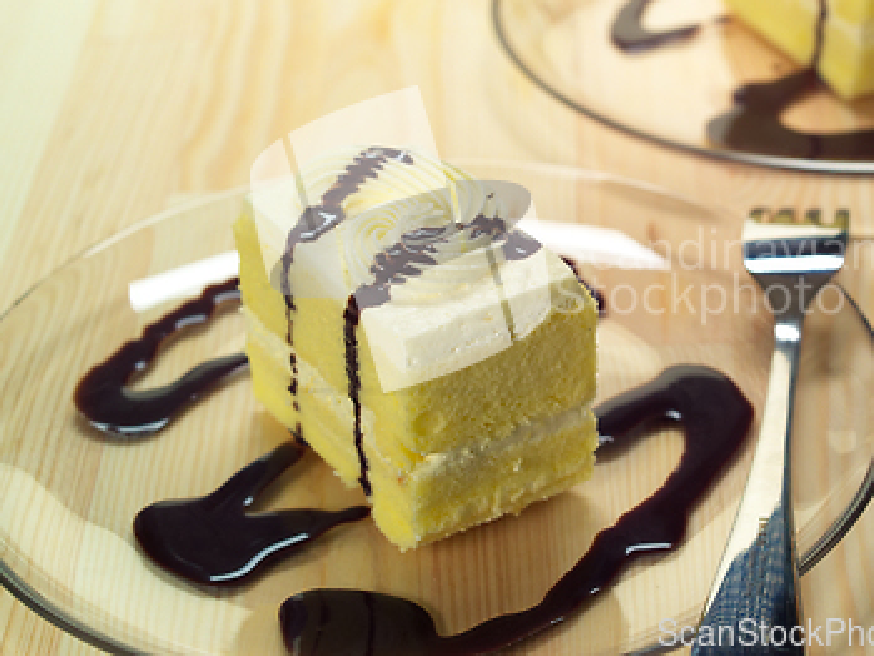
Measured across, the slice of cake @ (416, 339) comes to 5.9 cm.
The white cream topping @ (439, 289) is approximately 4.3 cm in width.
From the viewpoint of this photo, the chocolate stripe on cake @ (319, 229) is 37.6 cm away.
